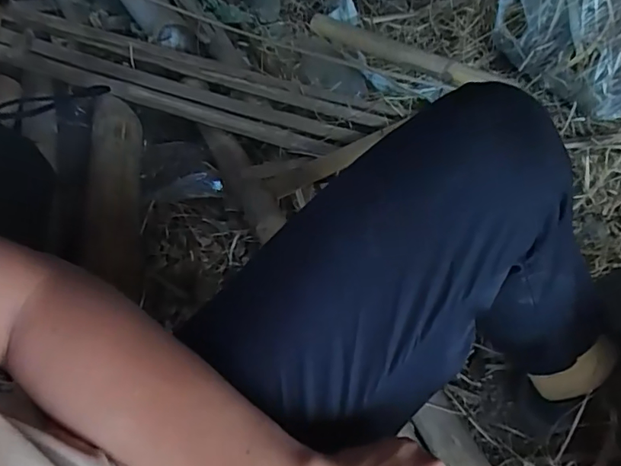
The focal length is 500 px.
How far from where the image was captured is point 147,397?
33.0cm

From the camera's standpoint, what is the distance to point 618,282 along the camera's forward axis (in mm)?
689

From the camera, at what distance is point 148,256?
0.77 metres

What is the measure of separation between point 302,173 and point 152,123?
0.28 m

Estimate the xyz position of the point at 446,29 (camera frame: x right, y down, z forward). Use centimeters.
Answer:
(28.2, -42.5, 100.2)

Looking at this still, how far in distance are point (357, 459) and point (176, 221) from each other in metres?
0.56

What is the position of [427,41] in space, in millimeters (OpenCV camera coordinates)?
(253, -413, 1041)

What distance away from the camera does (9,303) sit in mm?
329

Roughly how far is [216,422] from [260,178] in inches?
19.30

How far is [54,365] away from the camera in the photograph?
0.33m

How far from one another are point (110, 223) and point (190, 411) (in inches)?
19.99

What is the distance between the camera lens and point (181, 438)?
0.32 metres

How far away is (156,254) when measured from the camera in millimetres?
785

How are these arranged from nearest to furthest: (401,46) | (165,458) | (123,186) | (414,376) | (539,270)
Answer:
(165,458) → (414,376) → (539,270) → (123,186) → (401,46)

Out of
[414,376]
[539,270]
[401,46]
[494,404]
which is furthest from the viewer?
[401,46]

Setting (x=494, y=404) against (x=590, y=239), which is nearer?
(x=494, y=404)

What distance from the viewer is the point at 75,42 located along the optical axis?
89.7 centimetres

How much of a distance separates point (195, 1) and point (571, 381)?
915 mm

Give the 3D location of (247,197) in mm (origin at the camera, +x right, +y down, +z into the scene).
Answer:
(-96, -57, 788)

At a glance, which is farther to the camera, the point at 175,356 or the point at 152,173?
the point at 152,173

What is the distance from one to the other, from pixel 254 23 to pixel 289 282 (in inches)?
32.87

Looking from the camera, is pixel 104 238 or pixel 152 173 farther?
pixel 152 173

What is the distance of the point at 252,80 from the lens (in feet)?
2.93
